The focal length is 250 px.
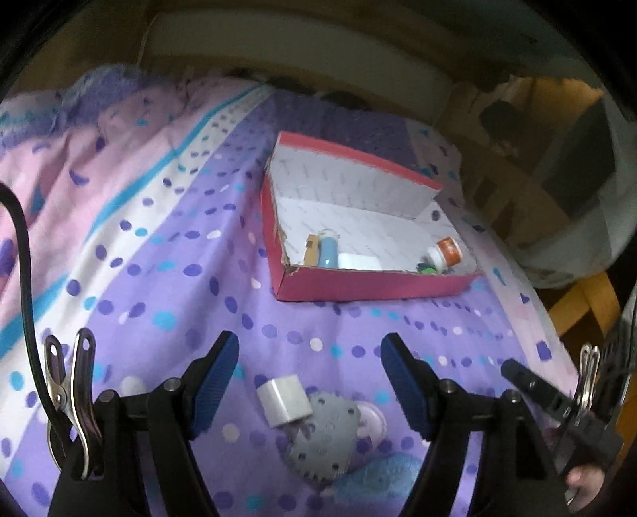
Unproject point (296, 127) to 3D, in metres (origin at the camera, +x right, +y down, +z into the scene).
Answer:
(-0.031, -0.353, 0.522)

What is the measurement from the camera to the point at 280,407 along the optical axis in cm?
13.5

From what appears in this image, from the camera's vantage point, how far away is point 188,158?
0.929ft

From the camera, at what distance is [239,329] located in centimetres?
17.0

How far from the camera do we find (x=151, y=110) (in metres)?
0.415

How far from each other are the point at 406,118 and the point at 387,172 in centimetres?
60.5

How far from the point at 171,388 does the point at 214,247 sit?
0.142 meters

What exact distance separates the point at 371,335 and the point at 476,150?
1013 mm

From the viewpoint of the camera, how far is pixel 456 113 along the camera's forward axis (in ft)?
2.821

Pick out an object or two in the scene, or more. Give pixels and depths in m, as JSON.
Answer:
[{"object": "grey disc", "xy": [323, 436], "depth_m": 0.140}, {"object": "bed", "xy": [167, 245], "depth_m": 0.192}, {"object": "orange-labelled bottle", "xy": [445, 253], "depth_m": 0.284}, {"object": "white block", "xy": [284, 401], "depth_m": 0.137}]

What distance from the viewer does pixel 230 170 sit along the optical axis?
27.6 centimetres

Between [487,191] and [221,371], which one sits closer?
[221,371]

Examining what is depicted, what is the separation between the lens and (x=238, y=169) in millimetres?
277

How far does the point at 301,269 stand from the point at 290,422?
108 millimetres

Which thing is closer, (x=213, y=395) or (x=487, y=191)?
(x=213, y=395)

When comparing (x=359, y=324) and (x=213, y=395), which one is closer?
(x=213, y=395)

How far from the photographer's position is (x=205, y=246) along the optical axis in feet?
0.630

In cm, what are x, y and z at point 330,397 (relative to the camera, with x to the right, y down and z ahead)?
(1.6, 9.2, 16.2)
